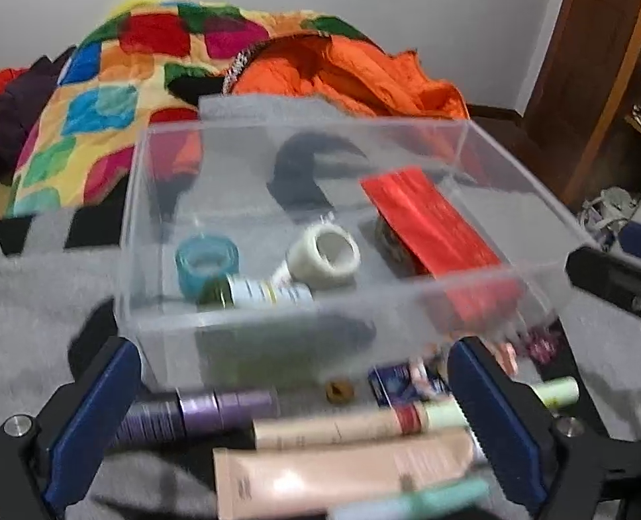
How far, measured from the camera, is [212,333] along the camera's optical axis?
5.92 inches

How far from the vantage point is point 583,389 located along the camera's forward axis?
22.3cm

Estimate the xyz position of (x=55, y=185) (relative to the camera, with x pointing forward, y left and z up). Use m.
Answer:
(0.443, 0.344, 0.092)

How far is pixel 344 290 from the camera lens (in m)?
0.24

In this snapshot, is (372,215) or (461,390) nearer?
(461,390)

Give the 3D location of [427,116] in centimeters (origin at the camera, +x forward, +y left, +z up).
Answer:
(50.4, -14.4, 18.8)

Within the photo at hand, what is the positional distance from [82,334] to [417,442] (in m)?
0.19

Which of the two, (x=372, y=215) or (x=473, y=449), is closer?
(x=473, y=449)

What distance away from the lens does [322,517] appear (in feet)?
0.50

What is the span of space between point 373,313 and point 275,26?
89.1cm

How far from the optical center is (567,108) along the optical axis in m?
1.86

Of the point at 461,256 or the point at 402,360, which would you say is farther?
the point at 461,256

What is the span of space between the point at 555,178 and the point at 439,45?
93.4 cm

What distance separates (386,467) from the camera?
0.17m

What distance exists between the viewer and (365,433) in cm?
17.7

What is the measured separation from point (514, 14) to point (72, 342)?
8.060ft

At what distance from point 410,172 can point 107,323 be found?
0.761 feet

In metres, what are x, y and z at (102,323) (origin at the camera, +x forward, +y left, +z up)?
(0.207, 0.124, -0.039)

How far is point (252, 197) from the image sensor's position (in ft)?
0.97

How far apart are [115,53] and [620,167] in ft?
5.70

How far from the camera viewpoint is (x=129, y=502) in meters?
0.14

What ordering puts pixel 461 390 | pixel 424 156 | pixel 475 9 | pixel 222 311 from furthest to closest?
1. pixel 475 9
2. pixel 424 156
3. pixel 222 311
4. pixel 461 390

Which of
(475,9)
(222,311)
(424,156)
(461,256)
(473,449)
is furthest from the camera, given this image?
(475,9)
